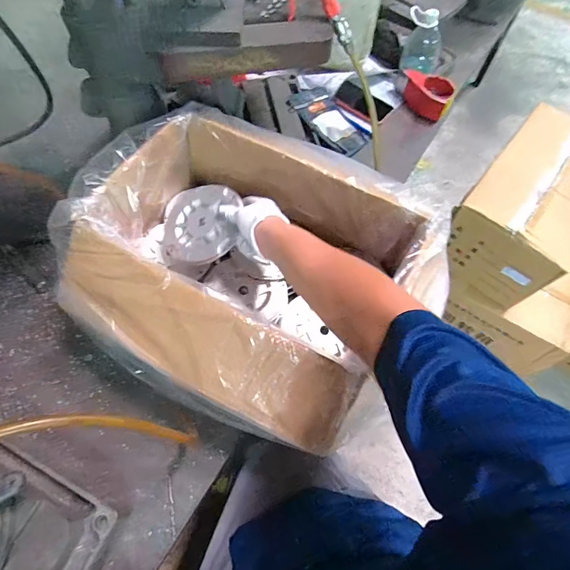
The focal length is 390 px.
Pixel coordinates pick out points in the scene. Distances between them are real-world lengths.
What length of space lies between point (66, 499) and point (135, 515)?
0.315 ft

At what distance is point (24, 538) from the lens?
1.602ft

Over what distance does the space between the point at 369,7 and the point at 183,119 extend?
0.538 m

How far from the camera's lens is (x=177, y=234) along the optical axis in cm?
61.9

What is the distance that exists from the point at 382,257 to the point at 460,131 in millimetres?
1593

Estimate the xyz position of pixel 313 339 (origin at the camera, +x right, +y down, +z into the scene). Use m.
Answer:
(0.044, 0.083, 0.593)

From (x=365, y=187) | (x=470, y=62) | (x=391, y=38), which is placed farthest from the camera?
(x=470, y=62)

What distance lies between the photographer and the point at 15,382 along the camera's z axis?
0.648m

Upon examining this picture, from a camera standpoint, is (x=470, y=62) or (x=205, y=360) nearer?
(x=205, y=360)

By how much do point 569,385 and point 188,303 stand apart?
1.376 m

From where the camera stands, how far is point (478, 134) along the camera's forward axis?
186.1 centimetres

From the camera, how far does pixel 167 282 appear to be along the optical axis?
0.487 metres

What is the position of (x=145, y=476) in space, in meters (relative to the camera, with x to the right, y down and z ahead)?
(-0.207, 0.283, 0.570)

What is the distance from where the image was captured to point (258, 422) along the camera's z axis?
479 mm

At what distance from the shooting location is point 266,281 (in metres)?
0.641

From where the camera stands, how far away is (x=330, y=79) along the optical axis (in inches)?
36.09

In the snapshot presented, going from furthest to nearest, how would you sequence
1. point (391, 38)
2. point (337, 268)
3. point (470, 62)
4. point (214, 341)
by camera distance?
point (470, 62), point (391, 38), point (214, 341), point (337, 268)

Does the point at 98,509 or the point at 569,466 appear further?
the point at 98,509

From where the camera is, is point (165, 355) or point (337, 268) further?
point (165, 355)

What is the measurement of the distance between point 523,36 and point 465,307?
1.888 meters

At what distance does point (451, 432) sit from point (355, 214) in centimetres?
41.7

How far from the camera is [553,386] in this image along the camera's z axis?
1362 millimetres

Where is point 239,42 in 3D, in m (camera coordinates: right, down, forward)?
(-0.065, -0.345, 0.549)
